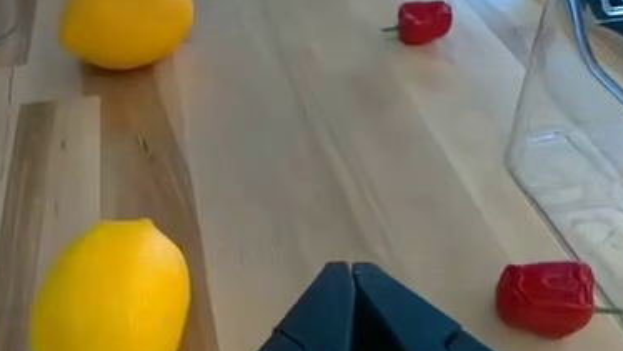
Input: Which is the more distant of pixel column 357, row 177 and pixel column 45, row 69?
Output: pixel column 45, row 69
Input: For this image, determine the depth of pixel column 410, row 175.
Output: 28.2 cm
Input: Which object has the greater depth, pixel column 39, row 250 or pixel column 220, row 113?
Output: pixel column 220, row 113
